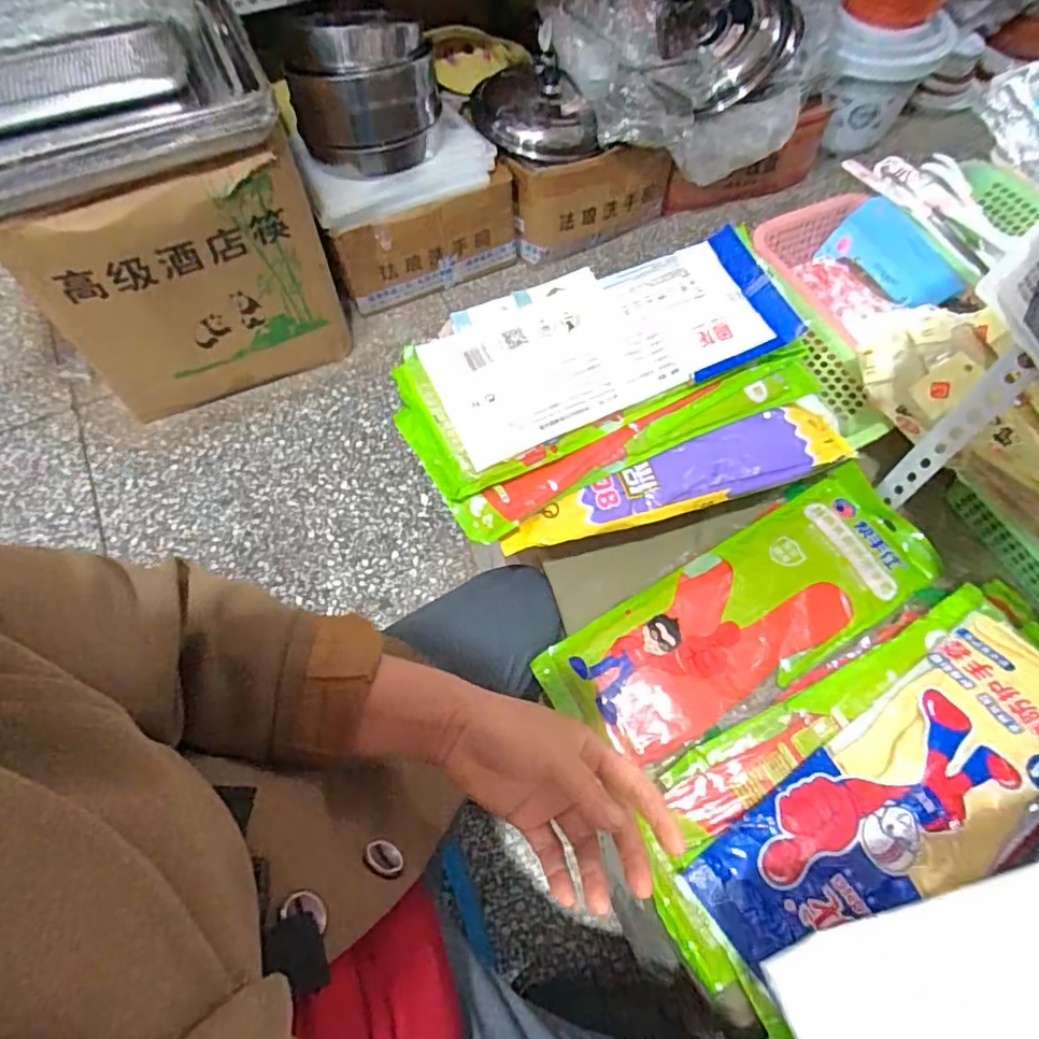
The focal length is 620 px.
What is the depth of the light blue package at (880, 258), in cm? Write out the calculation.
Endpoints: (840, 222), (963, 292)
True span ≈ 19.1 cm
Apparent span = √((963 - 840)² + (292 - 222)²) = 142 px
Distance from the camera = focal length × true span / apparent span = 620 × 19.1 / 142 = 83.4 cm
